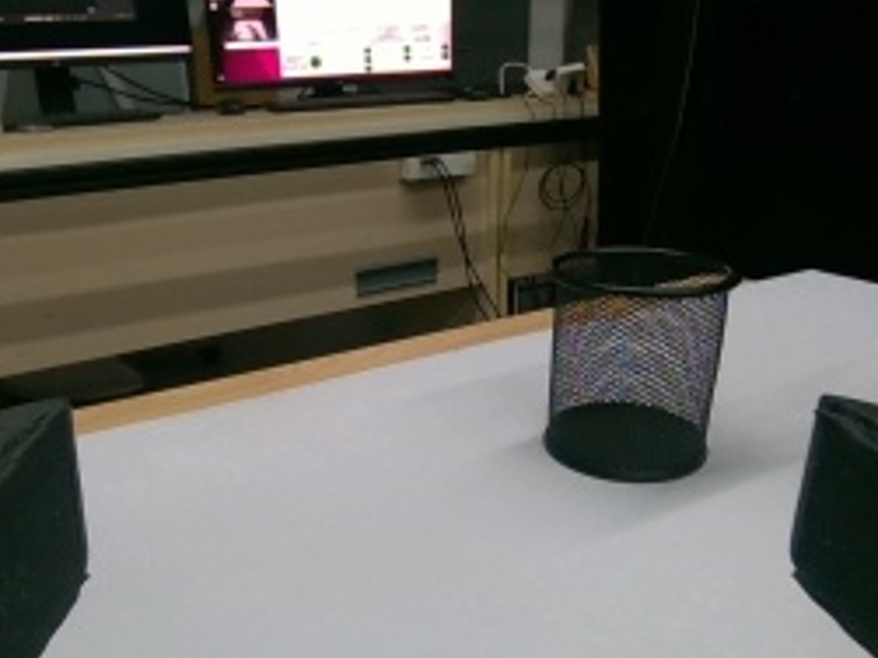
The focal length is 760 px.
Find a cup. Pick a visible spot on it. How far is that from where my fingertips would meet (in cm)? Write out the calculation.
Where the fingertips would meet: pixel (419, 431), depth ≈ 11.4 cm
Cup: pixel (638, 295), depth ≈ 33.5 cm
Forward = object depth - fingertip depth = 33.5 - 11.4 = 22.1 cm
Right of the fingertips ≈ 11.6 cm
Down from the fingertips ≈ -4.5 cm
Straight-line distance = √(forward² + right² + down²) = √(22.1² + 11.6² + (-4.5)²) = 25.4 cm
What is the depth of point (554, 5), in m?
5.162
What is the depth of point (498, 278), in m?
1.819
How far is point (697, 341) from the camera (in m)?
0.347
